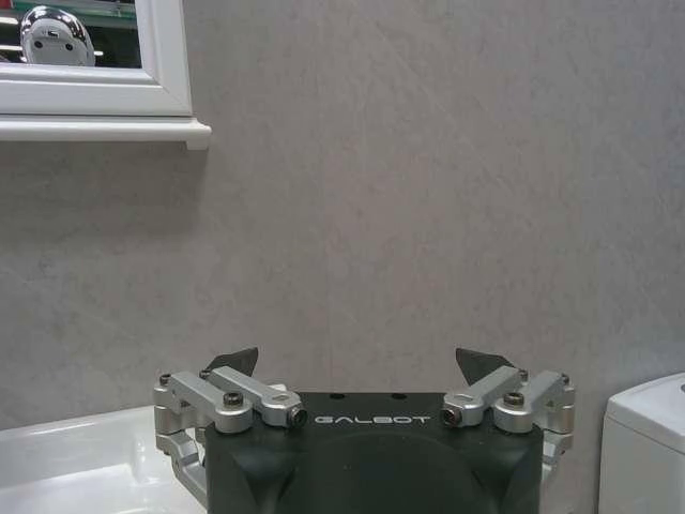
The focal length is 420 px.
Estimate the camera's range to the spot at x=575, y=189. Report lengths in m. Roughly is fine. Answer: 0.77 metres.
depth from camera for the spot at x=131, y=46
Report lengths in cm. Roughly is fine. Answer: 47 centimetres.
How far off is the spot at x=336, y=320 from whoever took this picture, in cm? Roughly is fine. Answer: 67 centimetres.
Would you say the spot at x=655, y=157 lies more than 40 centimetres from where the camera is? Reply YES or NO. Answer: YES.
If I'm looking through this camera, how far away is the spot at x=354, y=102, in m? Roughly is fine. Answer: 0.63 metres.
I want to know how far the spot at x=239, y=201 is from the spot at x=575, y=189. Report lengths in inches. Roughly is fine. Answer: 24 inches.
